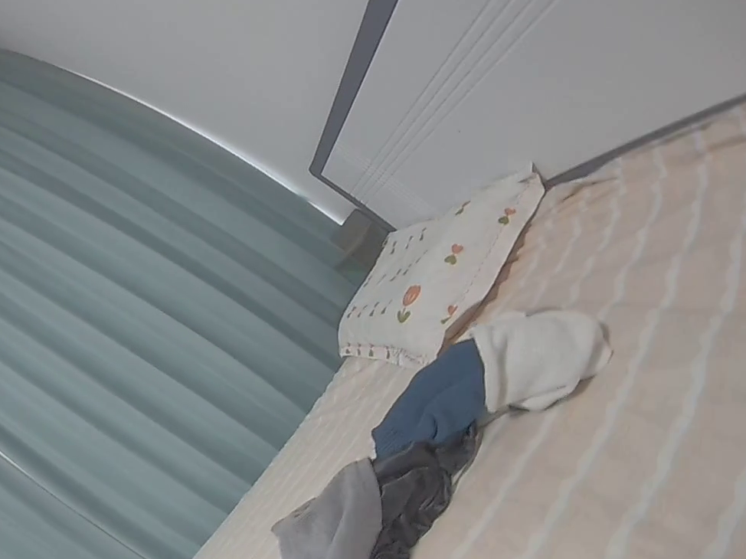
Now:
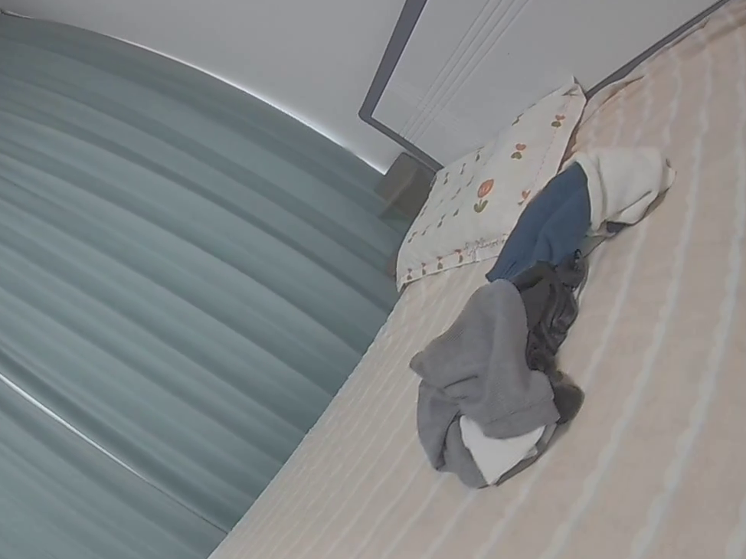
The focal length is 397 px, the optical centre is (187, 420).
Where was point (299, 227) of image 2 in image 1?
[249, 280]
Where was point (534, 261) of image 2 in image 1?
[413, 440]
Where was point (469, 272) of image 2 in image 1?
[392, 376]
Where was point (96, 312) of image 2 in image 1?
[49, 360]
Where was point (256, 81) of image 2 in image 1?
[210, 126]
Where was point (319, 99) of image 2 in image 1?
[271, 148]
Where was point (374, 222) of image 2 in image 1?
[330, 273]
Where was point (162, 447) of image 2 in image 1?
[113, 493]
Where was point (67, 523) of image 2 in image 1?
[26, 557]
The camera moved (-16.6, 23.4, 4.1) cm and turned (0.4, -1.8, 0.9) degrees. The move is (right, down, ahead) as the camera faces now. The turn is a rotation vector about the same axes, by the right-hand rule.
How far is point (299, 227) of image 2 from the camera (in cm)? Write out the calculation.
In image 1: (249, 280)
Lens distortion: too large to triangulate
Depth ≈ 149.5 cm
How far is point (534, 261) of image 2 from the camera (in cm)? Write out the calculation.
In image 1: (413, 440)
Lens distortion: too large to triangulate
Depth ≈ 40.6 cm
